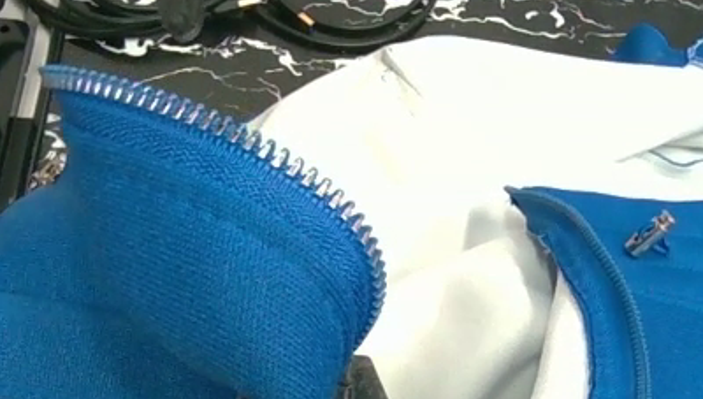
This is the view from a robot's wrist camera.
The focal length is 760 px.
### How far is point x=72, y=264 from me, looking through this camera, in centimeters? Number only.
14.0

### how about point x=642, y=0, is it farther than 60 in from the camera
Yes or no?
no

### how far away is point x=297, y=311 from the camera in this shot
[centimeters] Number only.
10.3

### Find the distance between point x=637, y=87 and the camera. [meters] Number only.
0.436

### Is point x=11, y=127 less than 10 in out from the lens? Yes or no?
no

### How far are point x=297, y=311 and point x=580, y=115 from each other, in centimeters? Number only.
36.0

